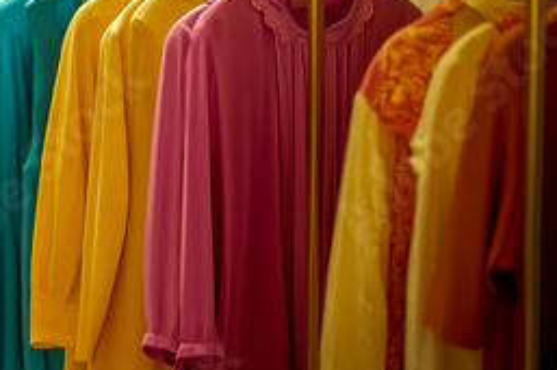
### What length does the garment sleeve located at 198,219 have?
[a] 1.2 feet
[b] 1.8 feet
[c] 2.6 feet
[b] 1.8 feet

